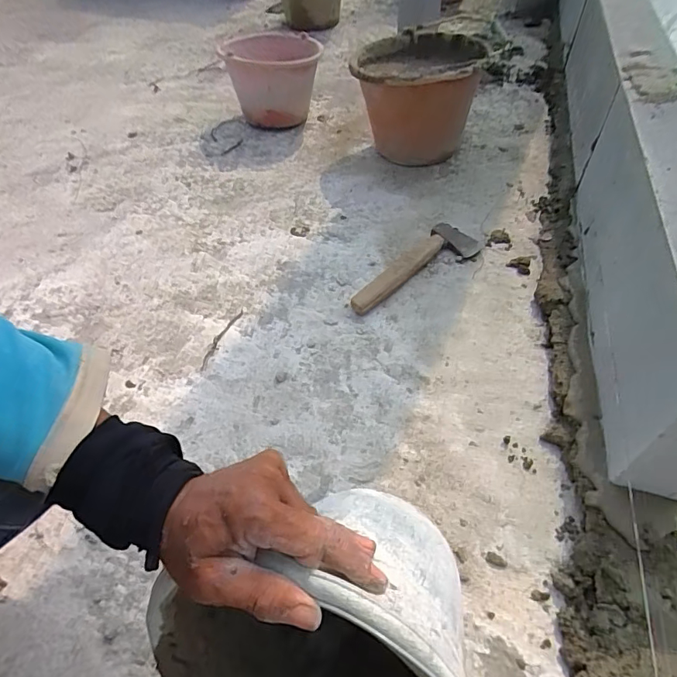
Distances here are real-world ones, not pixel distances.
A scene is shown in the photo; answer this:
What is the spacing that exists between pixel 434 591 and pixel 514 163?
95.4 centimetres

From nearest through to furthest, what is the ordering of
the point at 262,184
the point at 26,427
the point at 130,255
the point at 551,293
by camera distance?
1. the point at 26,427
2. the point at 551,293
3. the point at 130,255
4. the point at 262,184

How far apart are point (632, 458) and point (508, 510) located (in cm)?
14.1

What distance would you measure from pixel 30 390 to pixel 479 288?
2.123 ft

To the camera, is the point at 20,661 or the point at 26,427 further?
the point at 20,661

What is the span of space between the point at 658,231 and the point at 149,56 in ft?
5.091

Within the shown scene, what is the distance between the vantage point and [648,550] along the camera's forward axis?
467 millimetres

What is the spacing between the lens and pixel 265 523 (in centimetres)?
26.1

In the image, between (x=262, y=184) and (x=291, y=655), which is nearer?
(x=291, y=655)

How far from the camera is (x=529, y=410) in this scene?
61.1 centimetres

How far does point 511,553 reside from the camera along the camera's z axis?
497mm

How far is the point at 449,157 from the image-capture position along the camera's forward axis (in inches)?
40.30

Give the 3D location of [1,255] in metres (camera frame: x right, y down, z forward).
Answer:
(-0.635, -0.157, 0.872)

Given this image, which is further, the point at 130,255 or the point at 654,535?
the point at 130,255

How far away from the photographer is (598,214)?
727 mm

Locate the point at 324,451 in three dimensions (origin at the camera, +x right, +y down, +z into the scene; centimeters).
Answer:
(-1.7, 14.4, 58.5)

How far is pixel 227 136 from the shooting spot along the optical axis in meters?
1.120

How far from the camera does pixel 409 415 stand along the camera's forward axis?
614 mm

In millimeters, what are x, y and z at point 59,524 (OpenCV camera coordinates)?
(-322, 215, 533)

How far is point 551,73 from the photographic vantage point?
4.279 ft

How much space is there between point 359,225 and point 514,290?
0.314 metres

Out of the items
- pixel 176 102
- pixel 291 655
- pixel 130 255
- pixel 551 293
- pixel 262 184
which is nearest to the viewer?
pixel 291 655

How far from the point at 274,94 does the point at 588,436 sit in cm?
98.1
